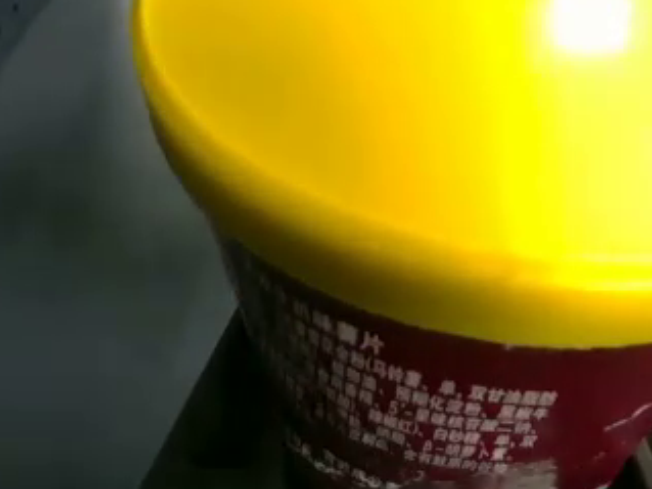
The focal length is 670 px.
farther item, the can at column 420, row 424 vs the spot at column 189, row 361 ... the spot at column 189, row 361
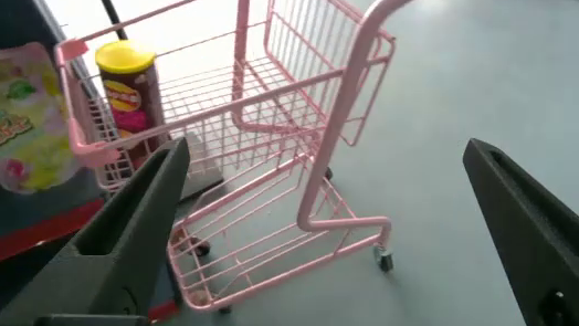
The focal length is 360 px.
farther item, the spot at column 246, row 243 vs the spot at column 387, row 179 ... the spot at column 387, row 179
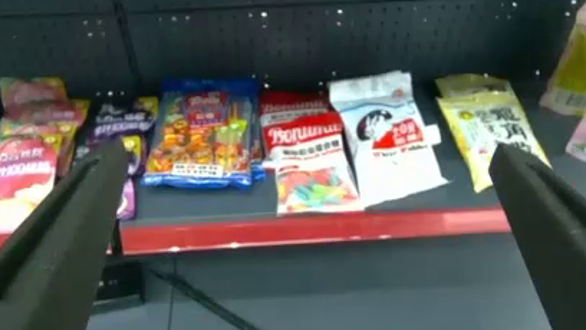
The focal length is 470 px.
farther item, the flat snack bags at column 206, row 148 vs the spot at column 529, row 98 ... the spot at column 529, row 98
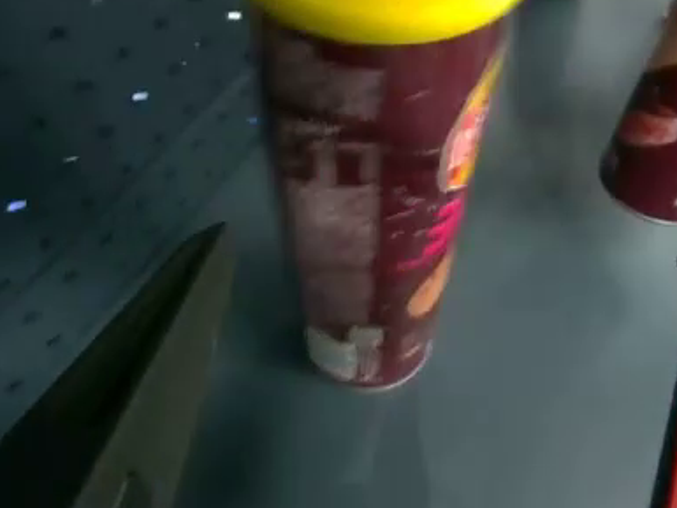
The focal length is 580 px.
farther item, the can at column 382, row 174 vs the spot at column 359, row 405 ... the spot at column 359, row 405
